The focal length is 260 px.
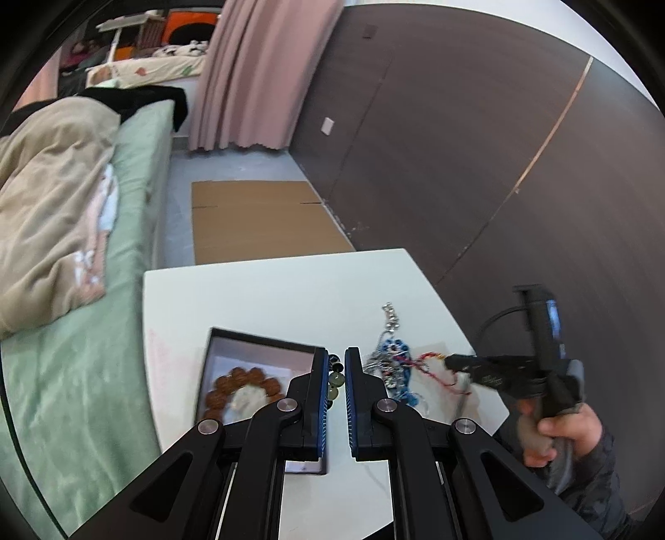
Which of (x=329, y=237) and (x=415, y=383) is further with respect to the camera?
(x=329, y=237)

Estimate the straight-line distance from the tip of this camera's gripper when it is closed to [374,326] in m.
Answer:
0.216

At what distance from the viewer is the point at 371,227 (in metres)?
1.050

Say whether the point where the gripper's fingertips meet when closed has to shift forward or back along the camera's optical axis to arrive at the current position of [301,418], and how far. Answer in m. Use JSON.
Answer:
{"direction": "back", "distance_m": 0.055}

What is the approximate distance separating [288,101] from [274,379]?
1591 mm

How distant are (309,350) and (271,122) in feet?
5.260

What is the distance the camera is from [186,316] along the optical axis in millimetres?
251

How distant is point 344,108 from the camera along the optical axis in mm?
1056

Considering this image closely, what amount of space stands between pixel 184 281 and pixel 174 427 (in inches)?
6.83

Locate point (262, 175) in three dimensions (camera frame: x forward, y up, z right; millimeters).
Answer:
(1332, 657, -416)

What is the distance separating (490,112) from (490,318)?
2.049ft

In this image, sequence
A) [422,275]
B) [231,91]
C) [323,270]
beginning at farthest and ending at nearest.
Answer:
[231,91] > [422,275] > [323,270]

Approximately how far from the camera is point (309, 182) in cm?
143.9

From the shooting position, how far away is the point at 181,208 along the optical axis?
0.961 m

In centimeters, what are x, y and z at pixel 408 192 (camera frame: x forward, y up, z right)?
(85.7, 34.9, 27.0)

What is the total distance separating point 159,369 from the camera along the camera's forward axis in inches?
8.02

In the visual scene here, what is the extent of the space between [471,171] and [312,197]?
0.904 meters

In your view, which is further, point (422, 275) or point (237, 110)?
point (237, 110)

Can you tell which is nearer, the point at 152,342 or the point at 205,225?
the point at 152,342

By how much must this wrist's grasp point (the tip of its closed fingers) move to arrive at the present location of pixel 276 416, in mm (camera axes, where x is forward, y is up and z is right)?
(-58, -6, -18)

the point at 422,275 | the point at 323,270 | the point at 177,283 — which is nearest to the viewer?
the point at 177,283

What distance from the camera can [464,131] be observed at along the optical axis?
1.996 ft

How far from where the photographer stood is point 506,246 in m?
0.584

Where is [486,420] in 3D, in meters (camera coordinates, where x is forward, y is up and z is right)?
(0.290, -0.192, 0.222)

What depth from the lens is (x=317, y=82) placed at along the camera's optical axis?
1201 mm

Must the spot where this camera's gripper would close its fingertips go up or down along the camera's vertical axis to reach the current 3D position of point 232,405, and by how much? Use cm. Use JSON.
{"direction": "down", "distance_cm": 7.0}

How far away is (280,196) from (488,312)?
1095 mm
